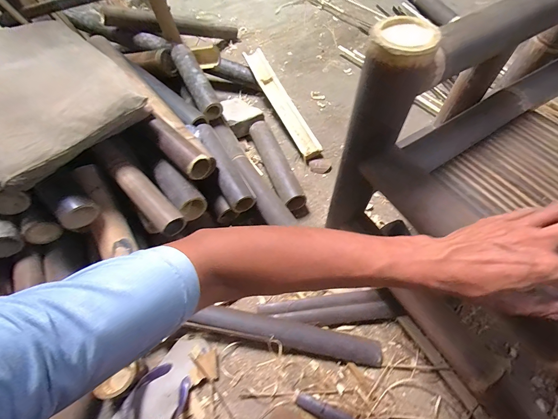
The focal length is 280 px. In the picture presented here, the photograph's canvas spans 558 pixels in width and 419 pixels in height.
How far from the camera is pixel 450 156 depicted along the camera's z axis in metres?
0.438

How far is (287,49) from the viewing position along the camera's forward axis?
3.708ft

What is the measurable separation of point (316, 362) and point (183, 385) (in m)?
0.268

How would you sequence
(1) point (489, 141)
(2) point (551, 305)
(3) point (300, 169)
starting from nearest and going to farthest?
(2) point (551, 305) < (1) point (489, 141) < (3) point (300, 169)

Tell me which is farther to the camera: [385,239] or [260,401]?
[260,401]

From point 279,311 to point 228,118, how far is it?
0.563 metres

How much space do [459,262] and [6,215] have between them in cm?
79.8

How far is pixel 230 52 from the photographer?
1.104 meters

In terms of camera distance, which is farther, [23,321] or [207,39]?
[207,39]

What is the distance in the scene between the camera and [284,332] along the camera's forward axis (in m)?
0.594

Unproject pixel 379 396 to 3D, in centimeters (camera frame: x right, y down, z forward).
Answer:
(19.8, 36.9, 55.7)

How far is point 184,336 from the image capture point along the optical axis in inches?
23.58

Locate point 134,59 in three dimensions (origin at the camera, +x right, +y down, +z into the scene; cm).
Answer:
(-46.0, -47.6, 89.7)

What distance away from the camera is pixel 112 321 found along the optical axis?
7.57 inches

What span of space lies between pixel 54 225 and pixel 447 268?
72.7 centimetres

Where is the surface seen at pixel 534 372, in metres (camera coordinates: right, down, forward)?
(0.509, 0.325, 0.563)

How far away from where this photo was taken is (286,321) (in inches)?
24.39

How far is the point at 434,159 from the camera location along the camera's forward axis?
0.432 meters

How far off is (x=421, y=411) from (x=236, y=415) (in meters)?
0.357

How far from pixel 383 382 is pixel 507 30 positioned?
2.025ft

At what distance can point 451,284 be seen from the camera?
27.3cm

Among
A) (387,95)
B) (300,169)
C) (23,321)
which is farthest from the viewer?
(300,169)

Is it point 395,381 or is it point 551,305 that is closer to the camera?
point 551,305
